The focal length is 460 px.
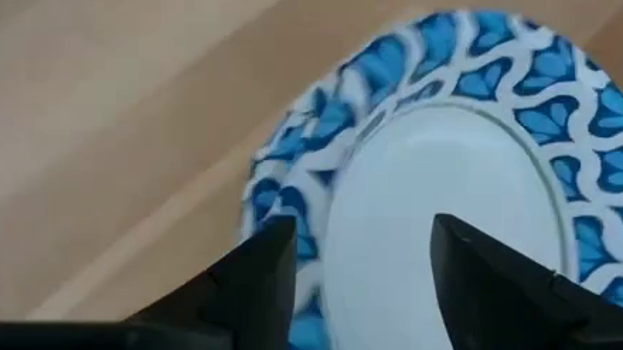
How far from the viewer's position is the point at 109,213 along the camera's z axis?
0.214 m

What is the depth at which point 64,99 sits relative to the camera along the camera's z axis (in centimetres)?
21.6

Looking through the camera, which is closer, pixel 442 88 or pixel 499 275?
pixel 499 275

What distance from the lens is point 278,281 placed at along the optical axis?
3.29 inches

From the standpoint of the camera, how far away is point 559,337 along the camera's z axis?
0.057m

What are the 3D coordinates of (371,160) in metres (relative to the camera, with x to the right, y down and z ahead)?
(0.024, -0.006, 0.179)

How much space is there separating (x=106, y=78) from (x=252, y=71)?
0.232 ft

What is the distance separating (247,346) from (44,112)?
195 mm

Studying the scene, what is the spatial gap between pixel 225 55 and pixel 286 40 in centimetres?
3.4

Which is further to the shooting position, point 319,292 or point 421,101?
point 421,101

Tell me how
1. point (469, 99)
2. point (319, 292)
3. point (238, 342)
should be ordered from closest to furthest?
point (238, 342) → point (319, 292) → point (469, 99)

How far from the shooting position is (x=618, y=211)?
7.72 inches

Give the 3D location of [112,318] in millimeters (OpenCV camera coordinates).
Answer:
(-89, 64, 209)

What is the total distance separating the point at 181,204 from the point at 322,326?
0.113 metres

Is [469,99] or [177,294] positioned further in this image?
[469,99]

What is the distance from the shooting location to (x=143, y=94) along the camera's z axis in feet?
0.737

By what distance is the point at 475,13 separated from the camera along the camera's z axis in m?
0.163

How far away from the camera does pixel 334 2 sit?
0.255m

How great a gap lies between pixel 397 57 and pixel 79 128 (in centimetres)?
15.2

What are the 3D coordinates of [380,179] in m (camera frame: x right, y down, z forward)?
(0.027, 0.002, 0.181)

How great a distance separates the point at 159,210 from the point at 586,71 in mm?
198

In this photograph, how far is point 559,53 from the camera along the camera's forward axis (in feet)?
0.584

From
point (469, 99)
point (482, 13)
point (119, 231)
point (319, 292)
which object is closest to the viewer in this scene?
point (319, 292)
